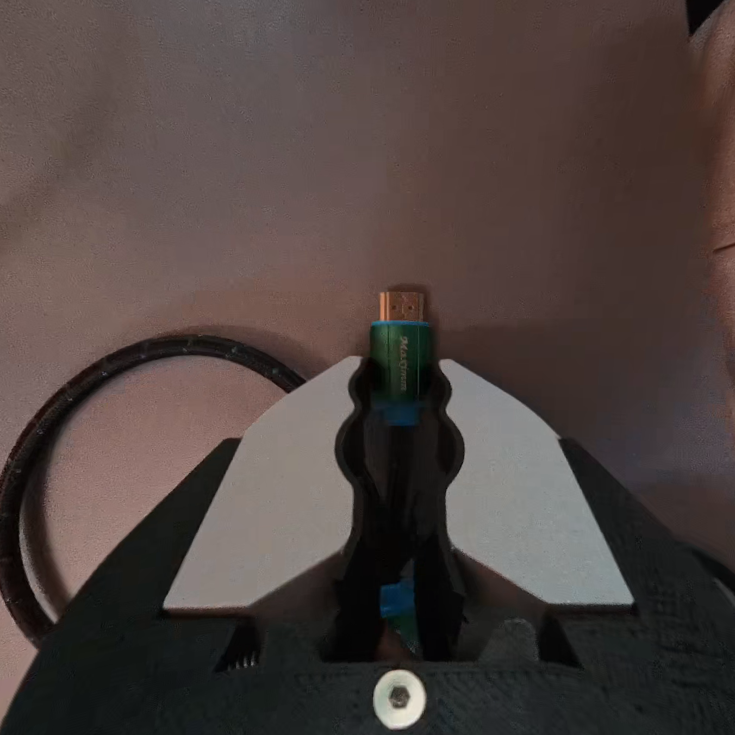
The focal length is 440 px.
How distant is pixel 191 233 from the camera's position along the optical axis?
0.15m

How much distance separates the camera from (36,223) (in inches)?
6.06

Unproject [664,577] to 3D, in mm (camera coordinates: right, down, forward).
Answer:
(45, 32, 60)

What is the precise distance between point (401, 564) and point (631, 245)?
13.0cm

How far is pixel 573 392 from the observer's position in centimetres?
14.3

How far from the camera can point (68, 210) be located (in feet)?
0.50

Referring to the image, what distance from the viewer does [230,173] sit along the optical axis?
0.15m

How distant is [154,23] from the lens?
15.4 centimetres

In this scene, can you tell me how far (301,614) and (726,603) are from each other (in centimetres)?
6.2

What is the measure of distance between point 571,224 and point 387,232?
0.202 feet

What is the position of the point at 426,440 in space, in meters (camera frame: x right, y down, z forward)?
(0.021, 0.026, 0.145)

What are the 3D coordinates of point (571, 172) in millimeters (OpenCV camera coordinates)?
(70, -64, 146)

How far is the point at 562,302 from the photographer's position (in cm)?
14.4

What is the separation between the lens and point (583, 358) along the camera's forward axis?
14.4 centimetres

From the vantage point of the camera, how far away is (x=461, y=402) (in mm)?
103
